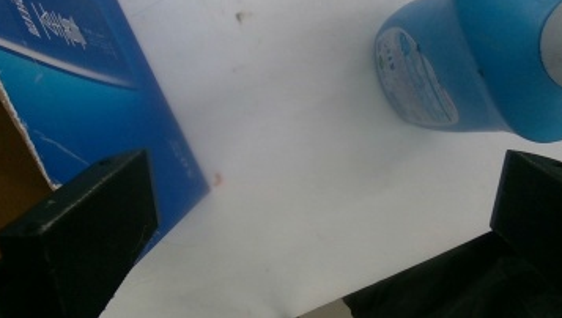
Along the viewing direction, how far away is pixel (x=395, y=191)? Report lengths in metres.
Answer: approx. 0.292 m
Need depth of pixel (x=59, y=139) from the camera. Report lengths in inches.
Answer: approx. 5.7 in
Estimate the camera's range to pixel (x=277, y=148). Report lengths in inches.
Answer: approx. 11.4 in
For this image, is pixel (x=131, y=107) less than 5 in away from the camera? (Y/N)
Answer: N
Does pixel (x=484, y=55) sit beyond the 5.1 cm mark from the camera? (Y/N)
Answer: Y
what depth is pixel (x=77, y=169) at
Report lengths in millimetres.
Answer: approx. 150 mm
